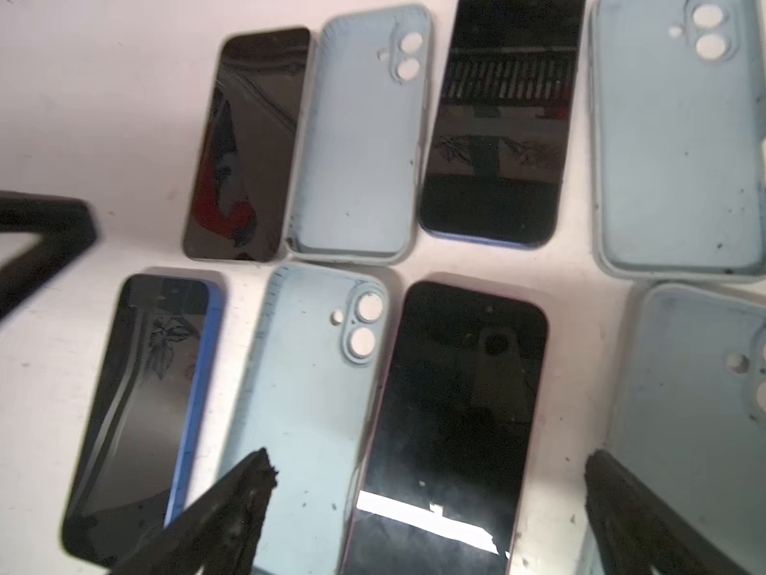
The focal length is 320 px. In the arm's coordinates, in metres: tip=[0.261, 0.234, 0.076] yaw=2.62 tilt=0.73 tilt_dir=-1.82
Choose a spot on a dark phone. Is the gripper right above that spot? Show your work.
Dark phone: at (434, 513)
Where the gripper would land: (453, 429)
Gap right in the picture ≈ -0.009 m
Gap up in the picture ≈ -0.034 m
Picture right, in the arm's axes = (cos(yaw), sin(yaw)) = (cos(2.62), sin(2.62)) = (-0.867, 0.498)
Picture up, in the arm's axes = (-sin(yaw), cos(yaw)) = (-0.498, -0.867)
Move = gap right * picture right + gap up * picture up = -0.009 * (-0.867, 0.498) + (-0.034) * (-0.498, -0.867) = (0.025, 0.025) m
Target = tip + move = (0.261, 0.234) + (0.025, 0.025) = (0.286, 0.259) m
Length of the move = sqrt(0.025^2 + 0.025^2) = 0.035 m
Lined up (within 0.02 m)? 0.035 >= 0.02, so no
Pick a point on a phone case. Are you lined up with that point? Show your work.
Phone case: at (690, 220)
Where the gripper would land: (453, 429)
Gap right in the picture ≈ 0.115 m
Gap up in the picture ≈ 0.088 m
Picture right, in the arm's axes = (cos(yaw), sin(yaw)) = (cos(2.62), sin(2.62)) = (-0.867, 0.498)
Picture up, in the arm's axes = (-sin(yaw), cos(yaw)) = (-0.498, -0.867)
Move = gap right * picture right + gap up * picture up = 0.115 * (-0.867, 0.498) + 0.088 * (-0.498, -0.867) = (-0.144, -0.019) m
Target = tip + move = (0.261, 0.234) + (-0.144, -0.019) = (0.117, 0.215) m
Length of the move = sqrt((-0.144)^2 + (-0.019)^2) = 0.145 m
Lined up (within 0.02 m)? 0.145 >= 0.02, so no
